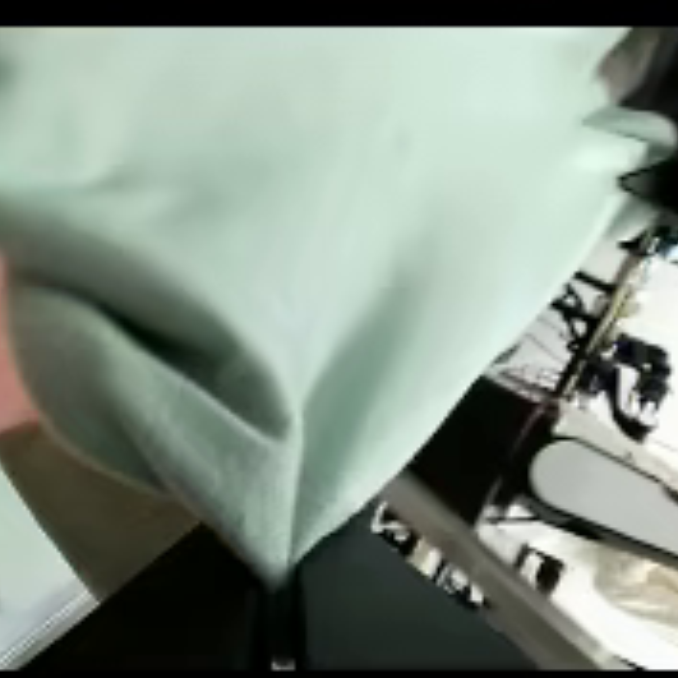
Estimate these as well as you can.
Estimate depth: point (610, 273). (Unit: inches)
~112.7 in.
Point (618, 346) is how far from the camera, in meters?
~2.902 m.
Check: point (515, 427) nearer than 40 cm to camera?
No.
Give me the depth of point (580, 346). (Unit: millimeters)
~2843 mm.
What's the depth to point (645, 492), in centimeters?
~71.2 cm.
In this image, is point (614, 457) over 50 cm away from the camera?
Yes.
